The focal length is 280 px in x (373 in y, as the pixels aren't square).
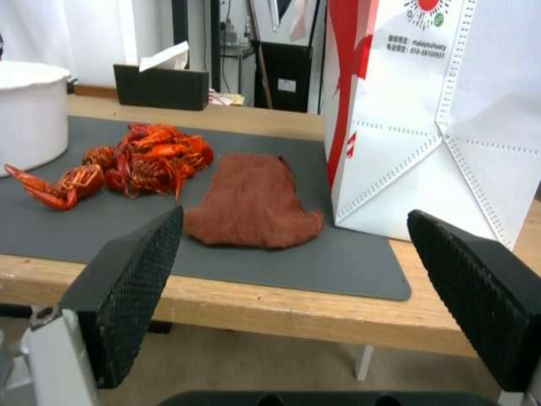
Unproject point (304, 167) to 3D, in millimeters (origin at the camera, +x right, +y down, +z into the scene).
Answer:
(62, -55, 516)

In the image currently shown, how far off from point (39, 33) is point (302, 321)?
1.062 meters

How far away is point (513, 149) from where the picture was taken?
0.951 ft

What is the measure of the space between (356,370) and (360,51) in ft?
3.682

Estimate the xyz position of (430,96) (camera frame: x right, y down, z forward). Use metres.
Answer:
(0.165, -0.086, 0.286)

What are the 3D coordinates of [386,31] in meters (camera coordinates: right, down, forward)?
(0.113, -0.128, 0.270)

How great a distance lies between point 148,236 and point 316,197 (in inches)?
13.85

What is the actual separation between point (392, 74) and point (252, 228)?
188 millimetres

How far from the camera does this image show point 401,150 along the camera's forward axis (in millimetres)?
308

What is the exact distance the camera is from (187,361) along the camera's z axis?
113.9 centimetres

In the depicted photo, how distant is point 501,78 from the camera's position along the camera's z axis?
272 mm

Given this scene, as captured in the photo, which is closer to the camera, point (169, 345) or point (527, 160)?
point (527, 160)

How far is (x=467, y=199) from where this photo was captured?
316 millimetres

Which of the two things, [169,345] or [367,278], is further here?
[169,345]

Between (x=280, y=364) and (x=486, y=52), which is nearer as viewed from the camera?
(x=486, y=52)

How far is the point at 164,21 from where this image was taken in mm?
994

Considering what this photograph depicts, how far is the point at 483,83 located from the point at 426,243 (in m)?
0.246

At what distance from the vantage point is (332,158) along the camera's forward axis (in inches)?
15.20

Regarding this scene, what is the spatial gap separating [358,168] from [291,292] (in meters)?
0.138

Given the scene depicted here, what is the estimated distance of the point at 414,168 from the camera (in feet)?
1.026

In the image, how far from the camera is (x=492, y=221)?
31.8 cm

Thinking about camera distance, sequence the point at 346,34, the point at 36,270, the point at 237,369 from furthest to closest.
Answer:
1. the point at 237,369
2. the point at 346,34
3. the point at 36,270

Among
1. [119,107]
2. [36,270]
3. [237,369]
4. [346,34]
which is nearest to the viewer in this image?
[36,270]
